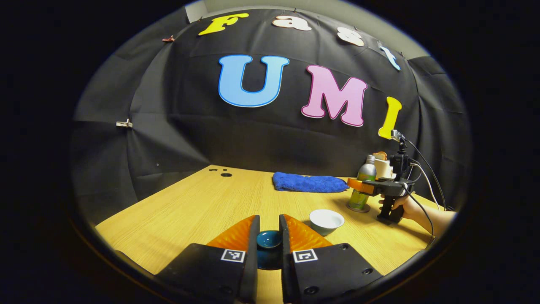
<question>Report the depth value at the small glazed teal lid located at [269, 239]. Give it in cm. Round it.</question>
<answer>9 cm</answer>
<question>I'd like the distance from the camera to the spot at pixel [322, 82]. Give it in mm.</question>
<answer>547 mm</answer>
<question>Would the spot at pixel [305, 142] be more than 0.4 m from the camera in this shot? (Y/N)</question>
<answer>Y</answer>
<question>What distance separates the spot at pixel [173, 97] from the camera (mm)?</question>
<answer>530 mm</answer>
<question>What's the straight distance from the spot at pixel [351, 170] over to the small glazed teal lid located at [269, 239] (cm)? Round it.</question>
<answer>80 cm</answer>
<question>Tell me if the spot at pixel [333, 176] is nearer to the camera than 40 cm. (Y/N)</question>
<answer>N</answer>
